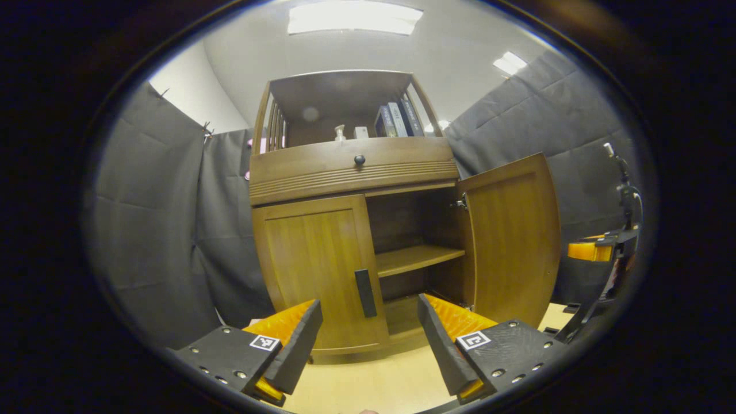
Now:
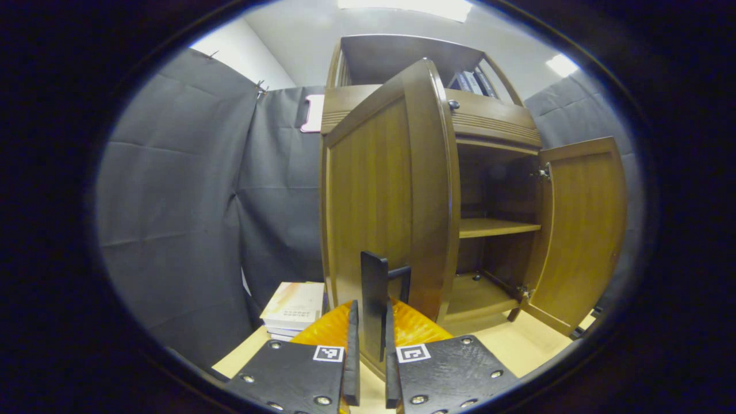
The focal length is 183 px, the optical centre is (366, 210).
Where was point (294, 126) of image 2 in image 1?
[238, 174]
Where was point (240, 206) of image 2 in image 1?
[201, 256]
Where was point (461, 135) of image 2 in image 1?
[370, 189]
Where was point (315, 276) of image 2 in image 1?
hidden
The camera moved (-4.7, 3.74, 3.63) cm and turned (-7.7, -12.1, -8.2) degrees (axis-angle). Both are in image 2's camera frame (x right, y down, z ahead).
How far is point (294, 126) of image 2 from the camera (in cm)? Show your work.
Same point in image 1: (238, 174)
Lens distortion: too large to triangulate
Depth by eye ≈ 42.3 cm
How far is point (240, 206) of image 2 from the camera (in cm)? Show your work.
Same point in image 1: (201, 256)
Lens distortion: too large to triangulate
Depth by eye ≈ 36.9 cm
